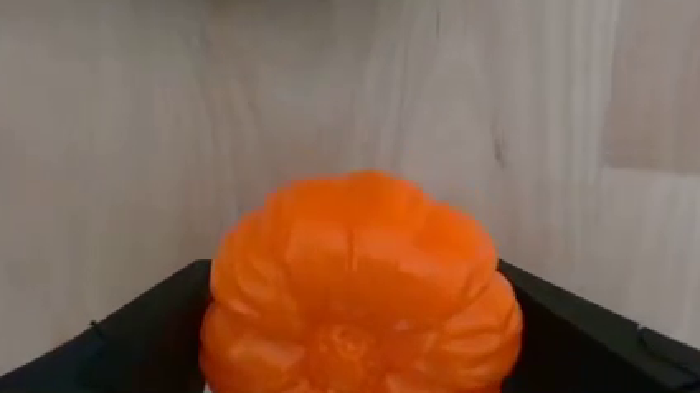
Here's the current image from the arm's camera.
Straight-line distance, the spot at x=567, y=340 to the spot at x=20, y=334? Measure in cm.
11.0 centimeters.
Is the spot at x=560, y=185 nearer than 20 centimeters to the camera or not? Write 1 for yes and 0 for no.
1
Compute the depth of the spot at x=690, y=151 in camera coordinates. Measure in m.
0.129 meters.
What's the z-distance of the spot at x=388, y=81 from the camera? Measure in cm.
12.1 centimeters.
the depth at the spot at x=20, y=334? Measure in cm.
11.3 centimeters.
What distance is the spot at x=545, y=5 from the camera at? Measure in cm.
12.5 centimeters.
